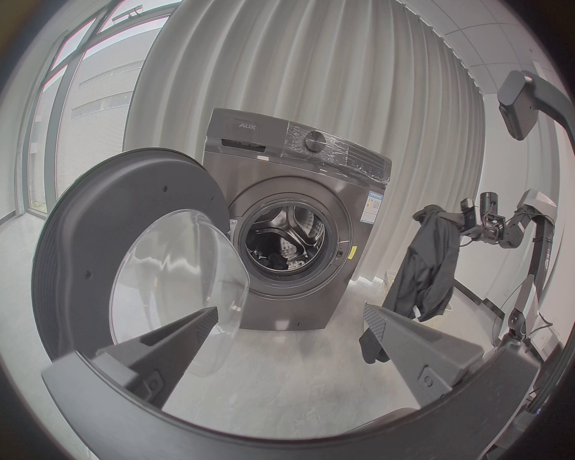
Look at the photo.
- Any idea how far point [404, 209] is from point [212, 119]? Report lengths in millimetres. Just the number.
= 1279
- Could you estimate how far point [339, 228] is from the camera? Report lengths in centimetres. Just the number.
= 50.9
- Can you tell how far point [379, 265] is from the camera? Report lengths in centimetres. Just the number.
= 116.2
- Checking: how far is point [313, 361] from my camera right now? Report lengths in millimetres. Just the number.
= 547
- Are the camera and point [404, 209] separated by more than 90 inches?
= no
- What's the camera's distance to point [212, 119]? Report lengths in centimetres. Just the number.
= 32.9
